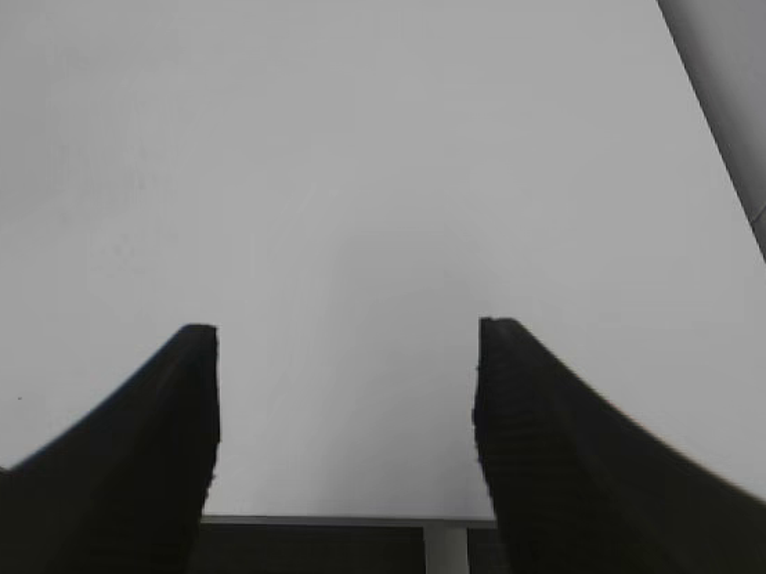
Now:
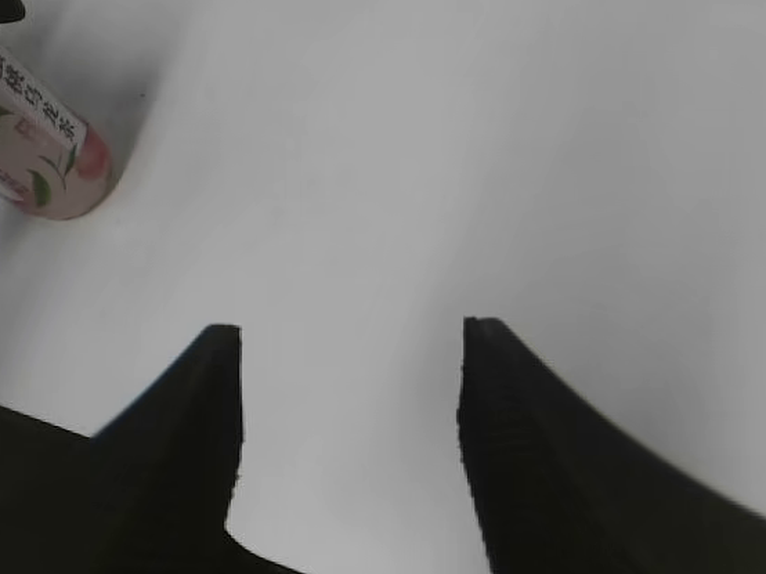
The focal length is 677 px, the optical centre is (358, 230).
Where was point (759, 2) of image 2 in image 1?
[446, 9]
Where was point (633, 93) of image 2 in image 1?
[369, 76]
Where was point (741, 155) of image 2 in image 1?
[457, 104]
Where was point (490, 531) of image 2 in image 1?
on the gripper
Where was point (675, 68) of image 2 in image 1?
[396, 57]
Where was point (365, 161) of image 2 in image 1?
[154, 154]
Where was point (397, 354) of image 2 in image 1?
[207, 297]
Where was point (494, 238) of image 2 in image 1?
[279, 191]
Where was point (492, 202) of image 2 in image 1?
[273, 166]
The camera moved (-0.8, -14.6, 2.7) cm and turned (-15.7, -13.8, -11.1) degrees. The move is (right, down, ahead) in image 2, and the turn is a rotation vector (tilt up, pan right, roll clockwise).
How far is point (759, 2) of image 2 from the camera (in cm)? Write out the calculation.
Same point in image 1: (446, 9)
Lens distortion: small
With the camera's turn undone = (446, 9) rotated by (15.7, 13.8, 11.1) degrees = (720, -205)
Disparity in y = -205 - 2 = -207 px
Pixels from centre = -205 - 230 = -435 px
Depth = (focal length * move down - pixels from centre * move ahead) / disparity = (677 * (-14.6) - (-435) * 2.7) / (-207) = (-9884.2 - (-1174.5)) / (-207) = -8709.7 / (-207) = 42.1 cm
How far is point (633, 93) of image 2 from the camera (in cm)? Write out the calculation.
Same point in image 1: (369, 76)
Lens distortion: small
With the camera's turn undone = (369, 76) rotated by (15.7, 13.8, 11.1) degrees = (601, -126)
Disparity in y = -126 - 93 = -219 px
Pixels from centre = -126 - 230 = -356 px
Depth = (focal length * move down - pixels from centre * move ahead) / disparity = (677 * (-14.6) - (-356) * 2.7) / (-219) = (-9884.2 - (-961.2)) / (-219) = -8923 / (-219) = 40.7 cm
